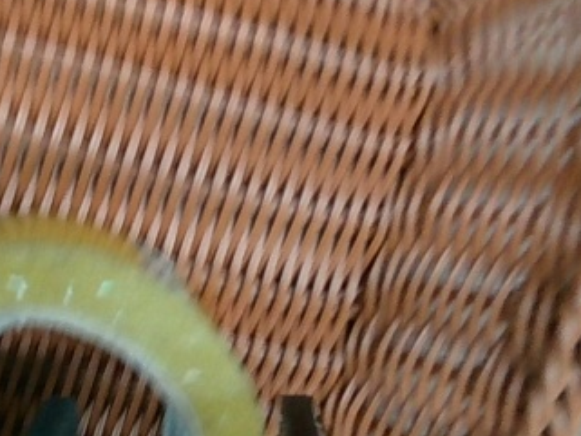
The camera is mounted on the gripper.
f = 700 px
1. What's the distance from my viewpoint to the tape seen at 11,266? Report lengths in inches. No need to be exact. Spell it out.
five inches
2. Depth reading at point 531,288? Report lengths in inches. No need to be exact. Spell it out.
seven inches
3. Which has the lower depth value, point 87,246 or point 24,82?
point 87,246
